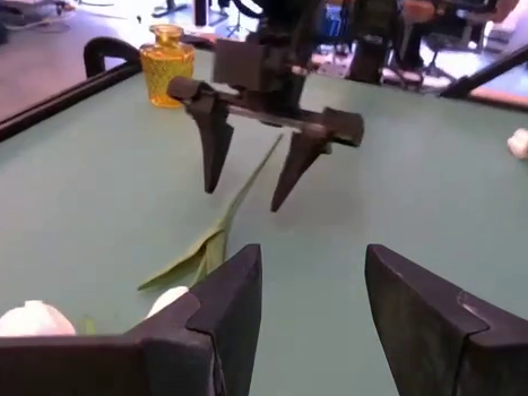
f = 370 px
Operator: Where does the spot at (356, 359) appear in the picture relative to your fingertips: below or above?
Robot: below
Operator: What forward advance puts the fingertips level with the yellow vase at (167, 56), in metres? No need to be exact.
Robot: 0.41
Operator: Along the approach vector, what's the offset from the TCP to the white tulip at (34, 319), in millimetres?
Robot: 75
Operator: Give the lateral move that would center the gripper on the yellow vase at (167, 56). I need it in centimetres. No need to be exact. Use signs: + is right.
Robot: -16
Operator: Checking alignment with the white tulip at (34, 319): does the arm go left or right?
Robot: left
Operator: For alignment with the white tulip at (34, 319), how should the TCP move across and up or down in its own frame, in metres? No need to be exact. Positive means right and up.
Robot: -0.15, -0.08
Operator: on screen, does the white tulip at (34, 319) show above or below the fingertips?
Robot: below
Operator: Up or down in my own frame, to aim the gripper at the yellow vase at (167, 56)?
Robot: up
